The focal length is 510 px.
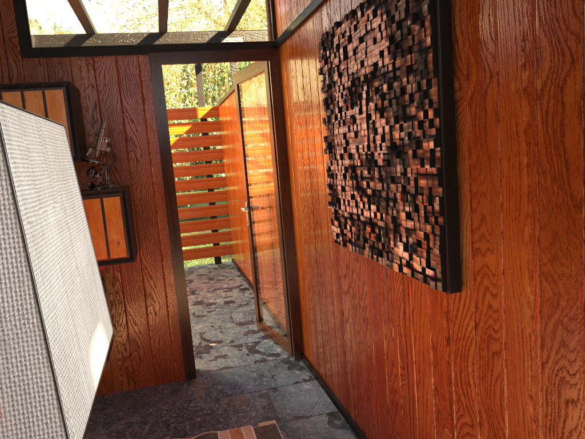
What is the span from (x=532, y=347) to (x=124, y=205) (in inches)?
81.6

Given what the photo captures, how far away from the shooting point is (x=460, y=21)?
124cm

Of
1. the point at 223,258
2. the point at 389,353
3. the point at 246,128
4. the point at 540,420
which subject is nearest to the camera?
the point at 540,420

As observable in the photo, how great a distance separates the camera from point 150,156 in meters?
2.89

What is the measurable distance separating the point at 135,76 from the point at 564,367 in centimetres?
254

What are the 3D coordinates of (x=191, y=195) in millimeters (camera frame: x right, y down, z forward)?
(-1225, -295, 6157)

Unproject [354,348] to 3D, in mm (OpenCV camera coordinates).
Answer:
(278, 581, 2276)

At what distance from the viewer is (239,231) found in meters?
5.55

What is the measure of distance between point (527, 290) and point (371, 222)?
0.72m

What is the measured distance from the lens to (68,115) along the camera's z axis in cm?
250

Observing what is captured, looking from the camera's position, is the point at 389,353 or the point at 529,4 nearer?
the point at 529,4

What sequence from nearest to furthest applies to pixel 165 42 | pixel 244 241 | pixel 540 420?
pixel 540 420 < pixel 165 42 < pixel 244 241

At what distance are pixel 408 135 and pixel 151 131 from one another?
6.08 ft

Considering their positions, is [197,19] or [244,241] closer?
[197,19]

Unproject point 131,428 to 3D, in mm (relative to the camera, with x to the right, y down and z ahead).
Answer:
(-812, 1057, 2557)

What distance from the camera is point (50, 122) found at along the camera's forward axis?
0.54 meters

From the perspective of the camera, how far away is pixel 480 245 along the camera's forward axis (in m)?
1.26

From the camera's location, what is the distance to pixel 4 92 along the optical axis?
94.1 inches

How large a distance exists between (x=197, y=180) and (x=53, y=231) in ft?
19.0

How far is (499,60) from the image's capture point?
1119 millimetres

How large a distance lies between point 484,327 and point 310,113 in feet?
5.03

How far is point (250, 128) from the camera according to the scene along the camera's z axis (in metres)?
3.49

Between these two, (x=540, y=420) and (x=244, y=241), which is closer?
(x=540, y=420)
